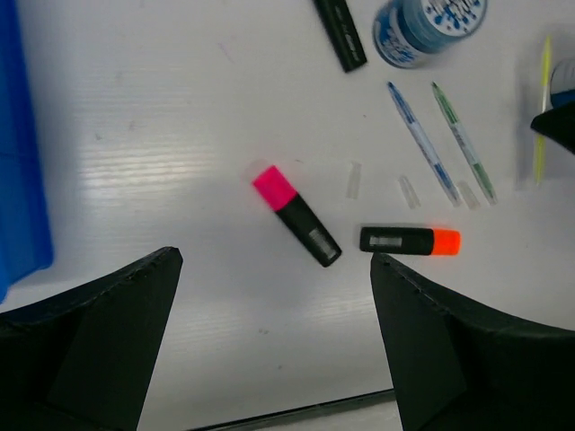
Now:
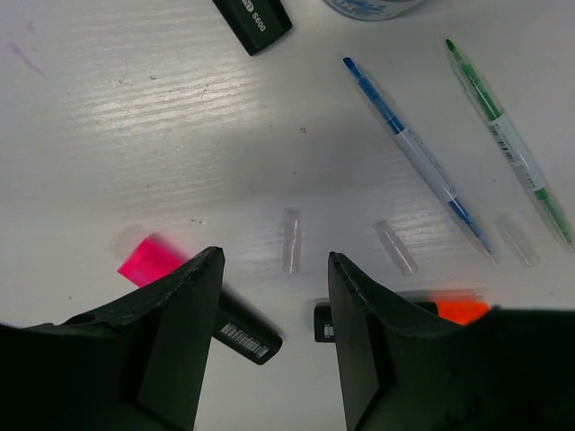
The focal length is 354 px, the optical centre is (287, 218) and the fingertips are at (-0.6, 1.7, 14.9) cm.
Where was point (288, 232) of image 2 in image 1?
[352, 175]
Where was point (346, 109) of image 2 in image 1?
[386, 108]
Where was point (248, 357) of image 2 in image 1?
[318, 259]
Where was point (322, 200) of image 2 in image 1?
[372, 158]
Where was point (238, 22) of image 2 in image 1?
[343, 52]
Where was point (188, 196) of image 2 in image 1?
[296, 145]
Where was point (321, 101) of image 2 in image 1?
[374, 102]
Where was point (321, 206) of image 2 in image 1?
[371, 162]
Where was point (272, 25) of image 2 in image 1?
[360, 58]
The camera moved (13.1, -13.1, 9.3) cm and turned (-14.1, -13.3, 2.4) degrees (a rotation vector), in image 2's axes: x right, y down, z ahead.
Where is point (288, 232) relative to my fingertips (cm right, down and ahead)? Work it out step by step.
In image 1: (352, 175)
Lens distortion: small
Without the rotation = (352, 175) rotated by (14.1, 13.3, -2.4) degrees = (446, 69)
Shift in y = 69 - 232 = -163 px
Pixels from centre = 69 - 218 = -149 px
Depth = (focal length * move down - pixels from centre * move ahead) / shift = (354 * (-13.1) - (-149) * 9.3) / (-163) = (-4637.4 - (-1385.7)) / (-163) = -3251.7 / (-163) = 19.9 cm
Right of the camera = (x - centre x) * depth / focal length = (288 - 287) * 19.9 / 354 = 0.1 cm
Down from the camera = (y - centre y) * depth / focal length = (232 - 218) * 19.9 / 354 = 0.8 cm
Offset = (right, down, depth) - fingertips = (0.1, 0.8, 19.9) - (-0.6, 1.7, 14.9) = (0.7, -0.9, 5.0) cm
Between the fingers? no
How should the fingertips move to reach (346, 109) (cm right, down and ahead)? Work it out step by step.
In image 1: (386, 108)
Lens distortion: small
Without the rotation = (386, 108) rotated by (14.1, 13.3, -2.4) degrees = (495, -24)
Shift in x = 495 - 346 = 149 px
Pixels from centre = 495 - 287 = 208 px
Depth = (focal length * move right - pixels from centre * move ahead) / shift = (354 * 13.1 - 208 * 9.3) / 149 = (4637.4 - 1934.4) / 149 = 2703 / 149 = 18.1 cm
Right of the camera = (x - centre x) * depth / focal length = (346 - 287) * 18.1 / 354 = 3.0 cm
Down from the camera = (y - centre y) * depth / focal length = (109 - 218) * 18.1 / 354 = -5.6 cm
Offset = (right, down, depth) - fingertips = (3.0, -5.6, 18.1) - (-0.6, 1.7, 14.9) = (3.6, -7.3, 3.2) cm
Between the fingers? no
